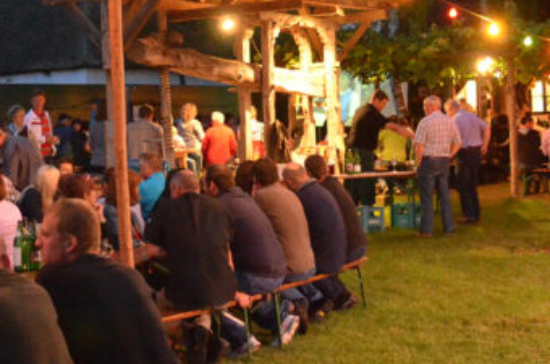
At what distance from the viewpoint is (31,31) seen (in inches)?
1045

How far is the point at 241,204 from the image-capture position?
24.0 ft

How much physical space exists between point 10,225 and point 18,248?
516 millimetres

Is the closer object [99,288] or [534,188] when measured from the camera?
[99,288]

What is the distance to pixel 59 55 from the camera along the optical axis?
2509cm

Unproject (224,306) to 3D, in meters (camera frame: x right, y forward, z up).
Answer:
(-0.33, 6.84, -0.80)

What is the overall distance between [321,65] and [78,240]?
11436 mm

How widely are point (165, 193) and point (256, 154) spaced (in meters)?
6.78

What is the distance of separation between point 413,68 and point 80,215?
16847 millimetres

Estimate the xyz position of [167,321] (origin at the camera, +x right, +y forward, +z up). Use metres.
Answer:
(-0.67, 6.66, -0.87)

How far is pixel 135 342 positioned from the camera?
4.11m

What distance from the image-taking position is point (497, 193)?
1957cm

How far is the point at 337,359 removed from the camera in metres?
7.16

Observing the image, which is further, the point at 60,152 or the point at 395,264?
the point at 60,152

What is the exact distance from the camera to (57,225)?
418 centimetres

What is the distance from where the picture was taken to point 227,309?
7.75 metres

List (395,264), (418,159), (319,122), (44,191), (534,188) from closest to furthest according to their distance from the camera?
(44,191) < (395,264) < (418,159) < (534,188) < (319,122)

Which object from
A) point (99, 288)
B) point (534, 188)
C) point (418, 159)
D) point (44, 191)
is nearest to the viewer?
point (99, 288)

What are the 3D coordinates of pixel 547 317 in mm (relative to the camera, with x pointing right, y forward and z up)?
(2068, 8505, -1043)

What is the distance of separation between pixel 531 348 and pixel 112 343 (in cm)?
416

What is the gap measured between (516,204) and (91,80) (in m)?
11.9

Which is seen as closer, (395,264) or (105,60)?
(105,60)

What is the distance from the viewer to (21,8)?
2782 centimetres
